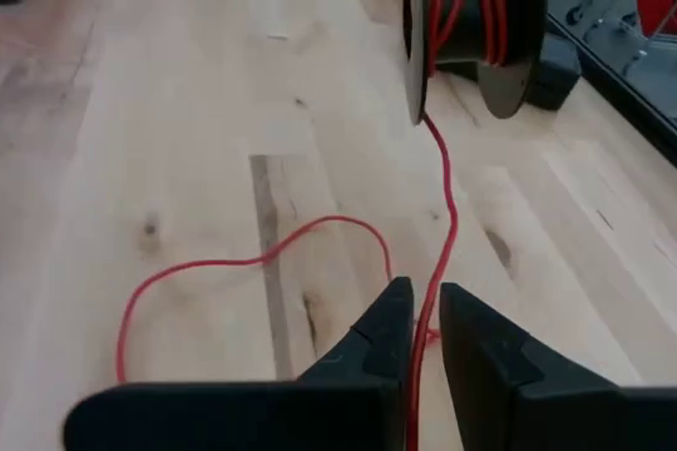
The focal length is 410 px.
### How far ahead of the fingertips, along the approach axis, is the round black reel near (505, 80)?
0.055m or so.

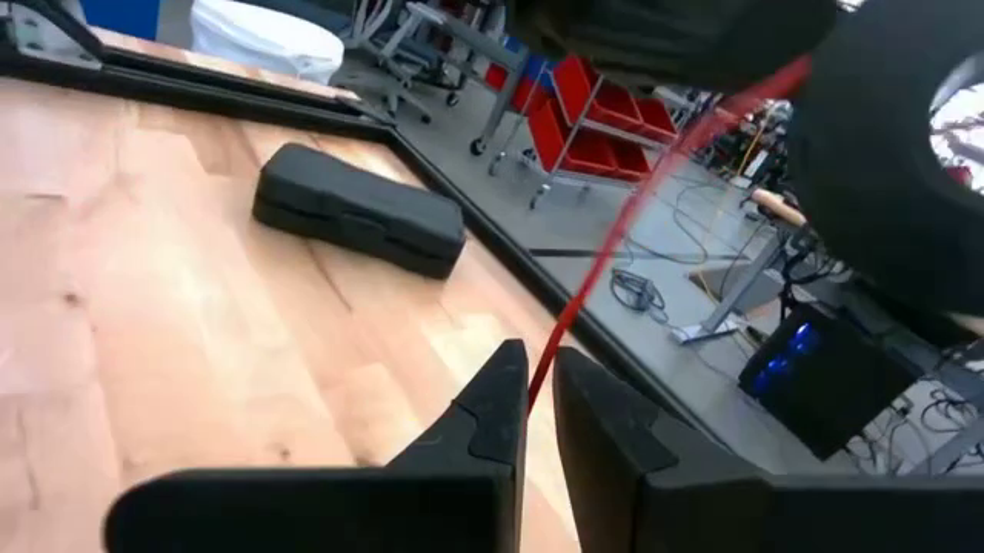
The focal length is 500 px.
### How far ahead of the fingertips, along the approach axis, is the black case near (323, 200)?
0.260m or so.

